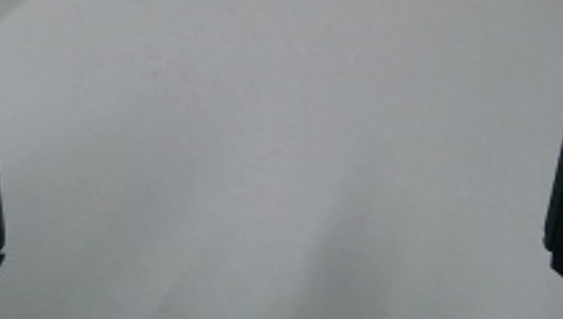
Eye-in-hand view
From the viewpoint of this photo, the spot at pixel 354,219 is 17 centimeters away.
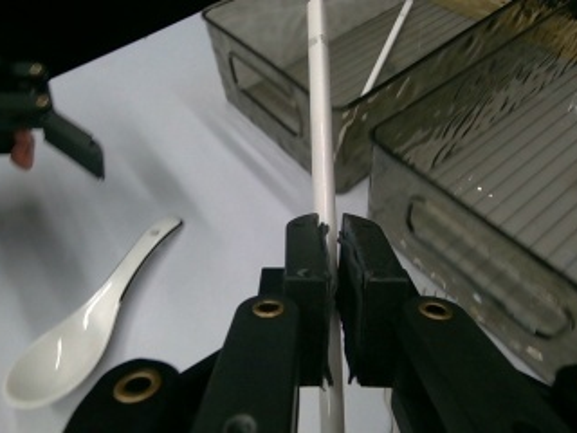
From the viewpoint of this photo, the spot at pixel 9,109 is 20 centimeters away.
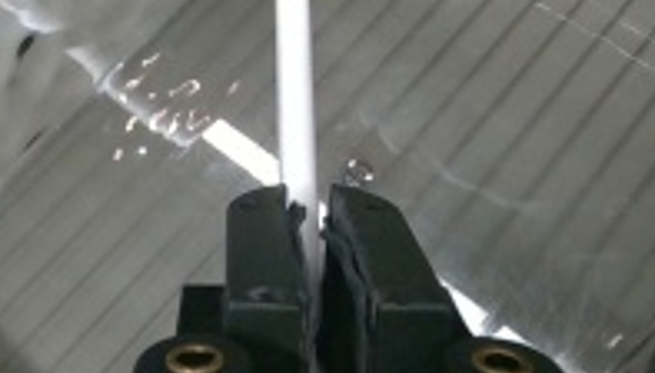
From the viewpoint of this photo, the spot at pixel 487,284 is 18 centimeters away.
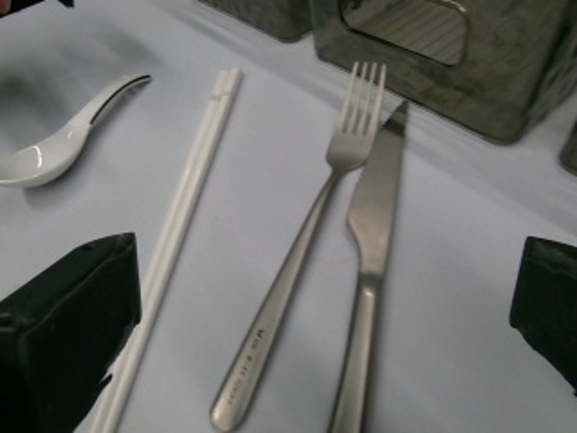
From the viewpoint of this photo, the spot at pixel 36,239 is 21 centimeters away.
